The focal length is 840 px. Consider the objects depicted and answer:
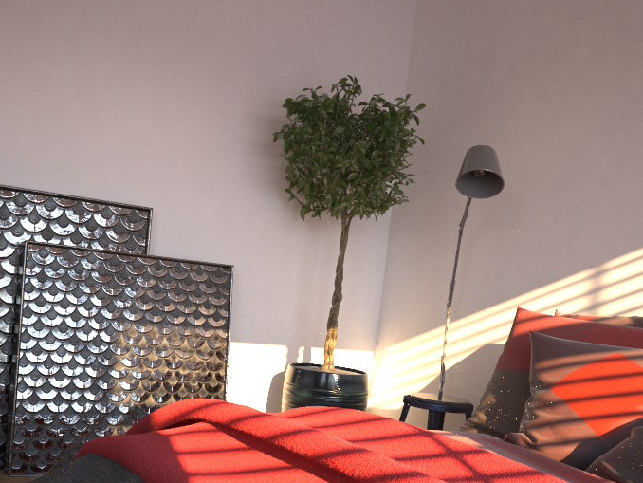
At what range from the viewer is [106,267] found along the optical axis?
12.6 feet

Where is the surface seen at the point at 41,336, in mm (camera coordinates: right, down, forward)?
(-1231, 415, 3636)

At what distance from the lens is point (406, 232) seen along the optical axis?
4796mm

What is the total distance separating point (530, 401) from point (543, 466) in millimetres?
403

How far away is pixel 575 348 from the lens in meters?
2.81

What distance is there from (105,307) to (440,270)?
1772mm

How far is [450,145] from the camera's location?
15.0 feet

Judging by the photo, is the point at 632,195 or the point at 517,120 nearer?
the point at 632,195

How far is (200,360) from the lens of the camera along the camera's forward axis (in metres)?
4.05

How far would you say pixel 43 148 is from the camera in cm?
385

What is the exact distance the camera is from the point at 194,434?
6.89 feet

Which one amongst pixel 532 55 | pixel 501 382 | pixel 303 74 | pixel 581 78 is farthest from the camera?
pixel 303 74

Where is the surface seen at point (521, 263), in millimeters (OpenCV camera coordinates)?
(950, 106, 4033)

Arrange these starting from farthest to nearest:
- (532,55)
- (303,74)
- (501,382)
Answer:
(303,74) > (532,55) > (501,382)

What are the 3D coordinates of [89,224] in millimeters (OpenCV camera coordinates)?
(-1072, -78, 3877)

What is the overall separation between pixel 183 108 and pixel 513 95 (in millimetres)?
1629

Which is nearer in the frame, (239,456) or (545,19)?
(239,456)

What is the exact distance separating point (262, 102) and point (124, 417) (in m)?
1.77

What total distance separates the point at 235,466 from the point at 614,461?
3.48 ft

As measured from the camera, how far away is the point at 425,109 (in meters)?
4.80

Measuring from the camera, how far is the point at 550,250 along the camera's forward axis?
3895 millimetres

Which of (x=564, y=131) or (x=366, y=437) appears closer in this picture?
(x=366, y=437)

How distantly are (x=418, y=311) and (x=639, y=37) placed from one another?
176 centimetres
